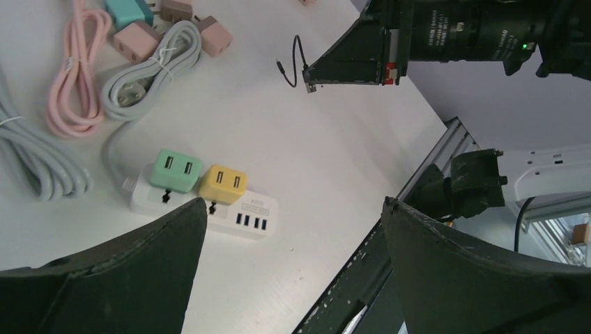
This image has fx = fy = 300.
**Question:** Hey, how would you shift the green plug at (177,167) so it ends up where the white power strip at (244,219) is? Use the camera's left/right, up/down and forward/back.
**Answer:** right by 5.2 cm, down by 6.0 cm, forward by 6.3 cm

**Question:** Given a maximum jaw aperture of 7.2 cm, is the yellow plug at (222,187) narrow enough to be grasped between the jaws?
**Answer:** yes

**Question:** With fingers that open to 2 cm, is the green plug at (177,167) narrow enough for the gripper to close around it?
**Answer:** no

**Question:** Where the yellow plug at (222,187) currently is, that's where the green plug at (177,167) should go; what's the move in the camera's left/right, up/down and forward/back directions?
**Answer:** right by 3.9 cm, down by 2.0 cm, forward by 1.6 cm

